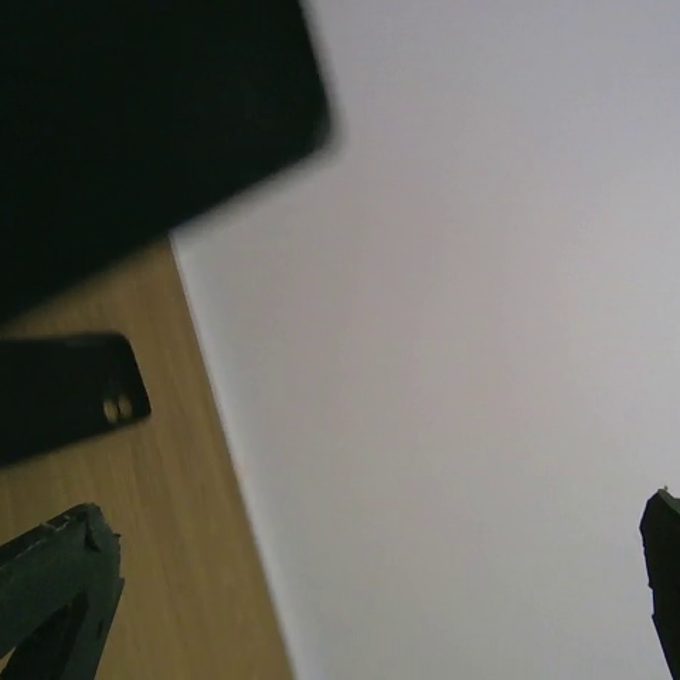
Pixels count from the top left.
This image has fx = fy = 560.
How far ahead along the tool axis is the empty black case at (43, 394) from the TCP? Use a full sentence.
Looking down the gripper's axis, the fingertips are behind the empty black case at (43, 394) by 241 mm.
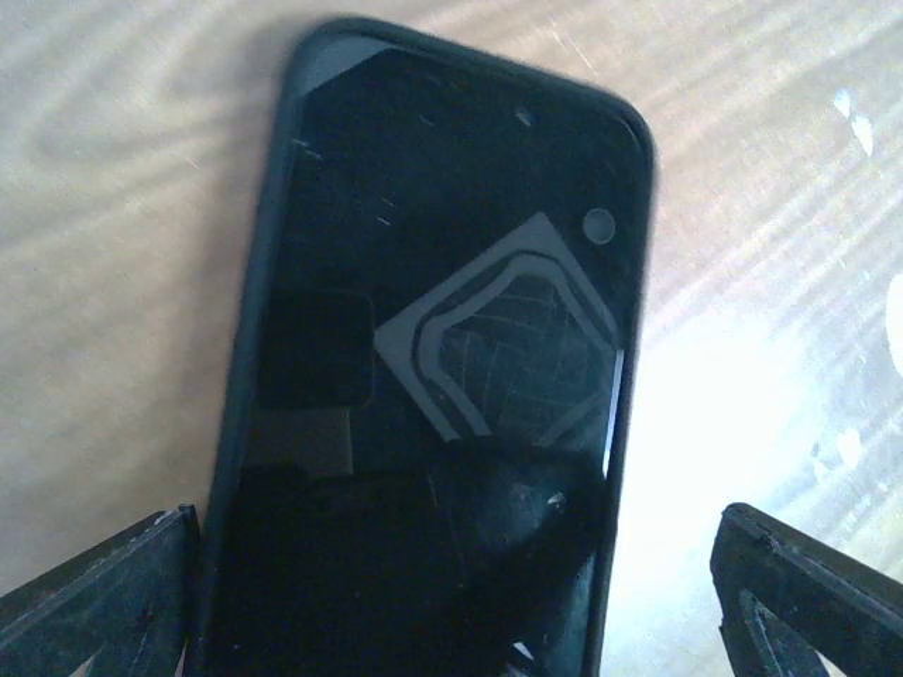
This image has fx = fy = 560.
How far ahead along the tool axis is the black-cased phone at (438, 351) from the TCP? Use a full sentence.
Looking down the gripper's axis, the fingertips are behind the black-cased phone at (438, 351) by 26 mm.
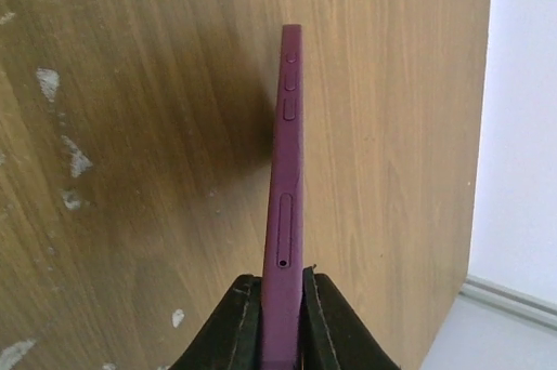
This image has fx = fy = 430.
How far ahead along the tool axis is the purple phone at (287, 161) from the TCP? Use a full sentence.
Looking down the gripper's axis, the fingertips are behind the purple phone at (287, 161) by 26 mm.
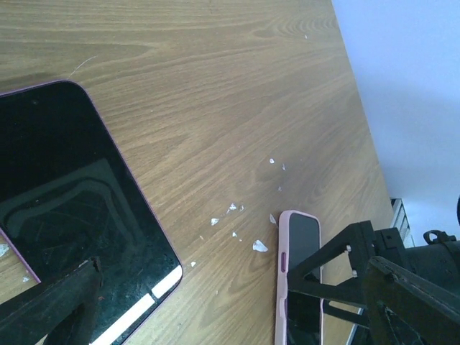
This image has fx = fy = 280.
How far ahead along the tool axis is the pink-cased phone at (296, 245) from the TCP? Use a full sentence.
Looking down the gripper's axis, the fingertips are behind the pink-cased phone at (296, 245) by 160 mm.
